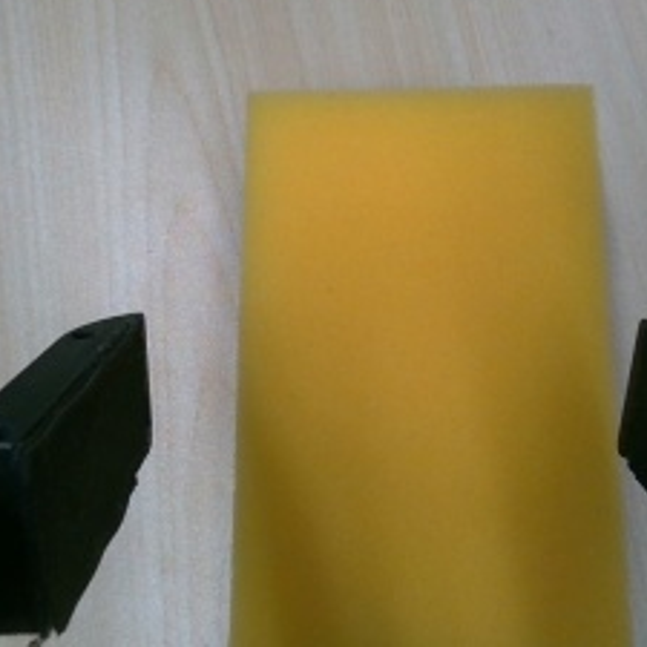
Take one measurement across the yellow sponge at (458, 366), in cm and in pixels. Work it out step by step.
True size ≈ 6.7 cm
Opposite edges: (242, 366), (608, 366)
Apparent size = 608 − 242 = 366 px
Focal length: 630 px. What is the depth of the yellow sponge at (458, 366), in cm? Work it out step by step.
Distance from the camera = focal length × true size / apparent size = 630 × 6.7 / 366 = 11.5 cm
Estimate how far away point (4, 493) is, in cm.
6.1
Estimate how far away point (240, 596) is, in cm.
11.2
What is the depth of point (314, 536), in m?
0.112
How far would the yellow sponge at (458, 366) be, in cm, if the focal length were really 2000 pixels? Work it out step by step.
Distance from the camera = focal length × true size / apparent size = 2000 × 6.7 / 366 = 36.6 cm
